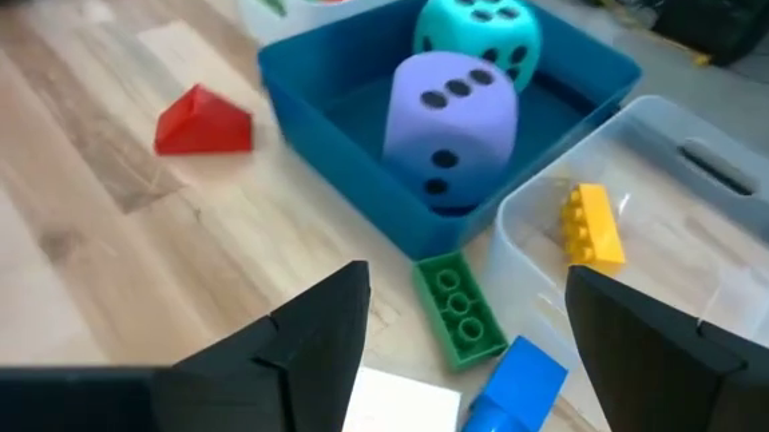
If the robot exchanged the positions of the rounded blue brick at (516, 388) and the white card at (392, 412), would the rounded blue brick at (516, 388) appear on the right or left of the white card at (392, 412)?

left

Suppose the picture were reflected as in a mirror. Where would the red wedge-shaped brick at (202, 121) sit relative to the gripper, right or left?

right

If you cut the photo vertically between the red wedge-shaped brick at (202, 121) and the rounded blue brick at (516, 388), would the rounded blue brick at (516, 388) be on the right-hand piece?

yes

